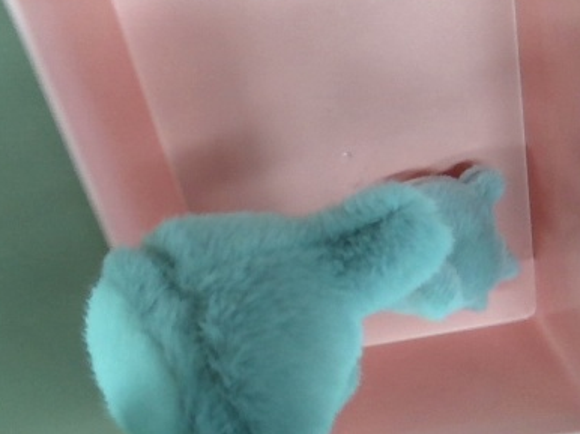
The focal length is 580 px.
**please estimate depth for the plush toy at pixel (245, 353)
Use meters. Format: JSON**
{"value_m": 0.122}

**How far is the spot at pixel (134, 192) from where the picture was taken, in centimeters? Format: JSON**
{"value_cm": 31.8}

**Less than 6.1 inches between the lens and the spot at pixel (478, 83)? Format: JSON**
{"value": false}

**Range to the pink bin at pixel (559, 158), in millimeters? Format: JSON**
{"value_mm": 319}

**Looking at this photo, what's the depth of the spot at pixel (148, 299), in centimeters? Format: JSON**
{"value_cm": 12.9}

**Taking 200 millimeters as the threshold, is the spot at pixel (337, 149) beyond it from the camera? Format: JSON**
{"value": true}

